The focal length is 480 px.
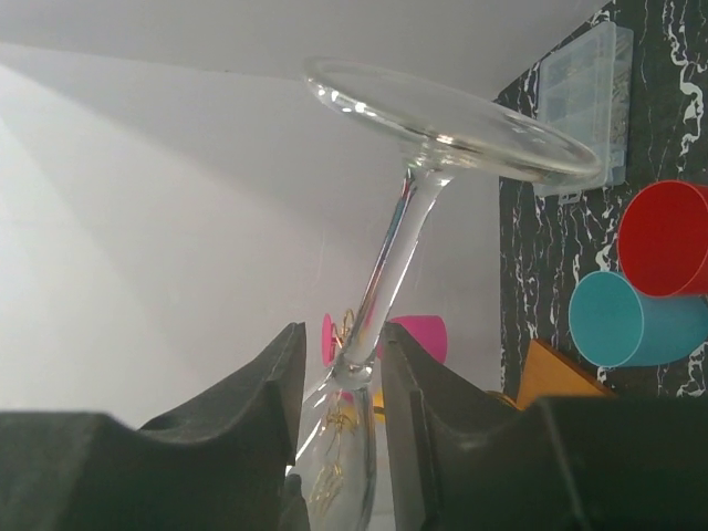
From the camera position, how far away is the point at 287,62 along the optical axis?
82.6cm

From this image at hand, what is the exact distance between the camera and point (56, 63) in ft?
2.592

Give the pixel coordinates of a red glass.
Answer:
(691, 238)

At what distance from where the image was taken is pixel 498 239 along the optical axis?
0.954m

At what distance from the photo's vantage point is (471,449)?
0.045m

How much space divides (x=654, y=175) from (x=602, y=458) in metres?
0.634

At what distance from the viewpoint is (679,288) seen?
35.4 cm

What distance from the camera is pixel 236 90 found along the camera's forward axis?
2.815 ft

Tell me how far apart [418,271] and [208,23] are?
0.545m

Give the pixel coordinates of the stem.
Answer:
[398,238]

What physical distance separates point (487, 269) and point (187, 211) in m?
0.572

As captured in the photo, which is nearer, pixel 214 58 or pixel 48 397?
pixel 48 397

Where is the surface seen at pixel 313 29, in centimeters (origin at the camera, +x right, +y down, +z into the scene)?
(-6.2, -36.2, 73.4)

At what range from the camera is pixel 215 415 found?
0.248 feet

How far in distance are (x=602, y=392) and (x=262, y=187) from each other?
61.6cm

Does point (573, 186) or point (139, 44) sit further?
point (139, 44)

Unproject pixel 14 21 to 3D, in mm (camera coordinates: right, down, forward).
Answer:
(-519, -373, 725)

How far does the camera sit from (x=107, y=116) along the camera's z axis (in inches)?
31.61

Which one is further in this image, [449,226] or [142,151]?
[449,226]

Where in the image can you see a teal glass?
(632, 321)
